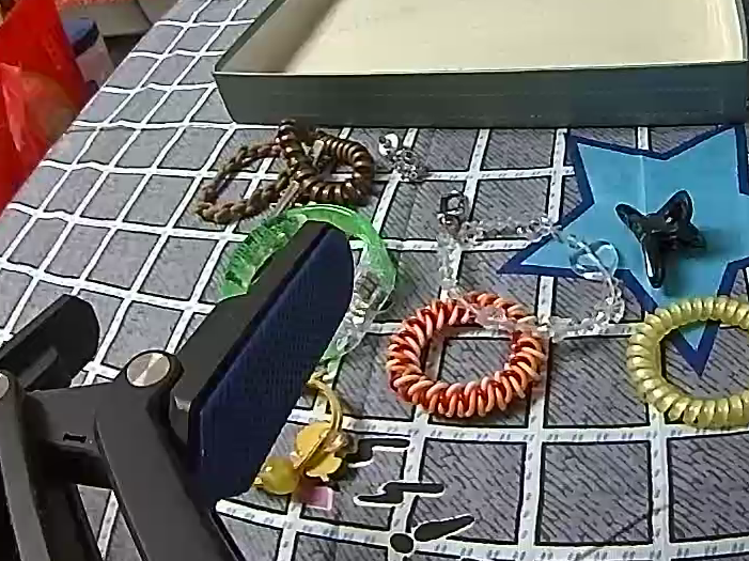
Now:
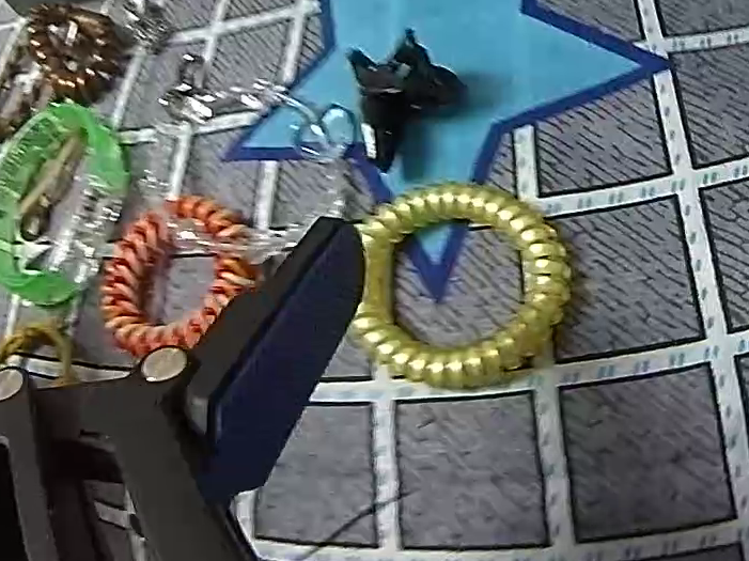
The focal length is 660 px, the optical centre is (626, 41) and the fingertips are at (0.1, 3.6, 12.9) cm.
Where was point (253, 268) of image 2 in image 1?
[553, 346]
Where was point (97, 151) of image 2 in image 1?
[372, 251]
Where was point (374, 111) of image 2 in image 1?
[652, 247]
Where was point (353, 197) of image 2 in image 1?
[625, 305]
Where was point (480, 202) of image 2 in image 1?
[733, 309]
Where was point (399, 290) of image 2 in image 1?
[668, 365]
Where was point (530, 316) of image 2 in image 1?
out of view
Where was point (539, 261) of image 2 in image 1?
out of view
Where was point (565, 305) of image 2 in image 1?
out of view
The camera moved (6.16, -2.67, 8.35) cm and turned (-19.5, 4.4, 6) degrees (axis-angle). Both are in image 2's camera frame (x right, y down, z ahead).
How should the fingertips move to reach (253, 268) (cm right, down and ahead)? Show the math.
In image 1: (553, 346)
Lens distortion: too large to triangulate
Depth by eye ~ 14.7 cm
Right of the camera ~ -9.9 cm
Down from the camera ~ 6.0 cm
From the fingertips = (right, down, depth) - fingertips = (-9.9, 6.0, 14.7) - (0.1, 3.6, 12.9) = (-10.0, 2.4, 1.8) cm
Would closing now pinch that exact spot? no
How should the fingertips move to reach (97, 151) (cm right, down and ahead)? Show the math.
In image 1: (372, 251)
Lens distortion: too large to triangulate
Depth by eye ~ 16.7 cm
Right of the camera ~ -17.9 cm
Down from the camera ~ 3.7 cm
From the fingertips = (right, down, depth) - fingertips = (-17.9, 3.7, 16.7) - (0.1, 3.6, 12.9) = (-18.0, 0.1, 3.8) cm
Would closing now pinch that exact spot? no
